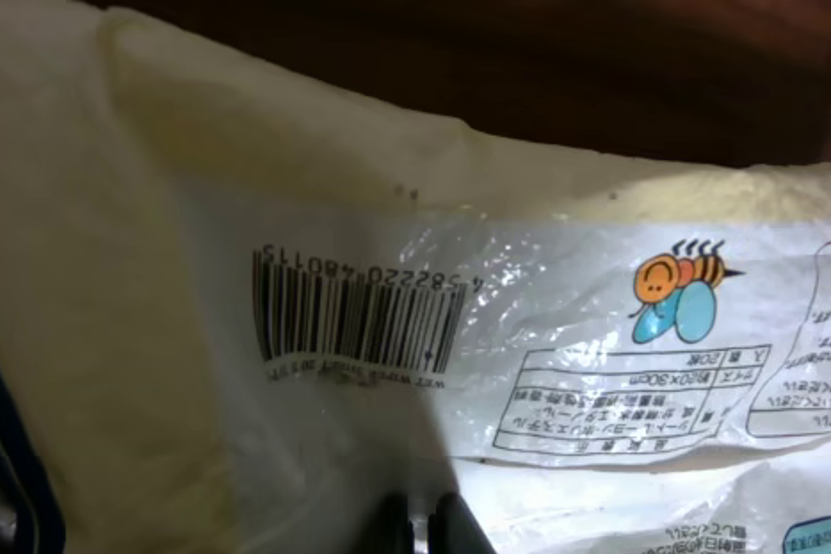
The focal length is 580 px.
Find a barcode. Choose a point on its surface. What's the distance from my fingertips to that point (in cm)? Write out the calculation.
Where the fingertips would meet: pixel (407, 526), depth ≈ 9.5 cm
Barcode: pixel (378, 323), depth ≈ 8.3 cm
Forward = object depth − fingertip depth = 8.3 − 9.5 = -1.2 cm
Right of the fingertips ≈ -0.4 cm
Down from the fingertips ≈ -3.4 cm
Total distance = √(forward² + right² + down²) = √((-1.2)² + (-0.4)² + (-3.4)²) = 3.6 cm
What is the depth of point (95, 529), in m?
0.077
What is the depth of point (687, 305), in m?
0.093
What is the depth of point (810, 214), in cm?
9.6
